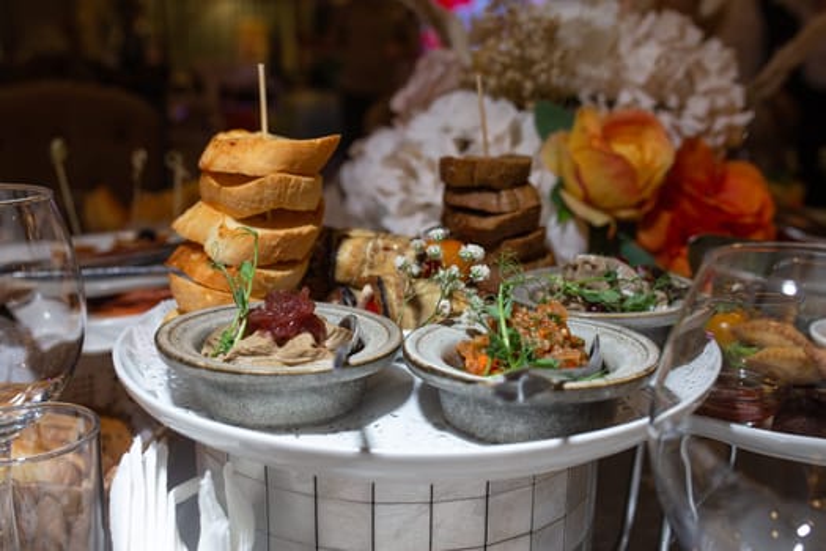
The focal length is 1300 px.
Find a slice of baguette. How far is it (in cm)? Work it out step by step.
Pixel: (241, 243)
Edge pixels: (172, 227), (317, 236)
Apparent size = √((317 - 172)² + (236 - 227)²) = 145 px
Physical size ≈ 8.6 cm
Distance = focal length × physical size / apparent size = 1300 × 8.6 / 145 = 77.1 cm
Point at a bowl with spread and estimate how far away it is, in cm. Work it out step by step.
Pixel: (277, 361)
Edge pixels: (167, 364), (394, 355)
Apparent size = √((394 - 167)² + (364 - 355)²) = 227 px
Physical size ≈ 11.4 cm
Distance = focal length × physical size / apparent size = 1300 × 11.4 / 227 = 65.3 cm
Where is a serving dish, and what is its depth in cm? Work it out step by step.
Pixel: (386, 424)
Edge pixels: (131, 395), (707, 391)
Apparent size = √((707 - 131)² + (395 - 391)²) = 576 px
Physical size ≈ 28.1 cm
Distance = focal length × physical size / apparent size = 1300 × 28.1 / 576 = 63.4 cm
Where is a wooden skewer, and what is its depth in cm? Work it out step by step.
Pixel: (263, 109)
Edge pixels: (261, 63), (269, 219)
Apparent size = √((269 - 261)² + (219 - 63)²) = 156 px
Physical size ≈ 9.2 cm
Distance = focal length × physical size / apparent size = 1300 × 9.2 / 156 = 76.7 cm
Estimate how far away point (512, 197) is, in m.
0.85
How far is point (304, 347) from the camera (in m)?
0.66
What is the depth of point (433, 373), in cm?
63.4
